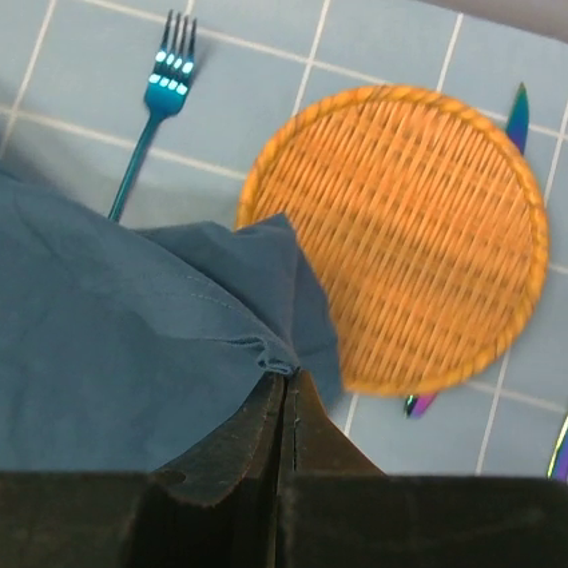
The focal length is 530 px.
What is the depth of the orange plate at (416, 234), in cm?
30.1
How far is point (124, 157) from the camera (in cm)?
31.8
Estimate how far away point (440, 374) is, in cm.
29.5
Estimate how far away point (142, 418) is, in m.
0.289
